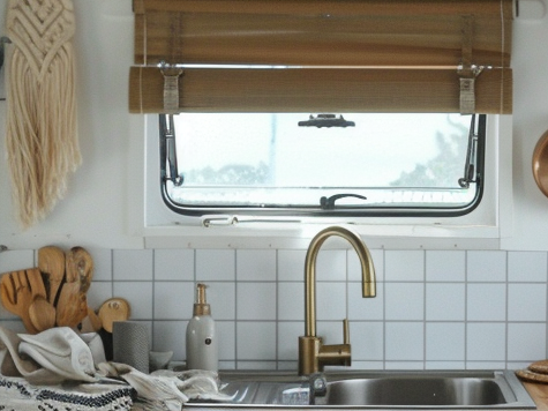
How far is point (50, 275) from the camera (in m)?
3.42
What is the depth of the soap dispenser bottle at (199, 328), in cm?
328.1
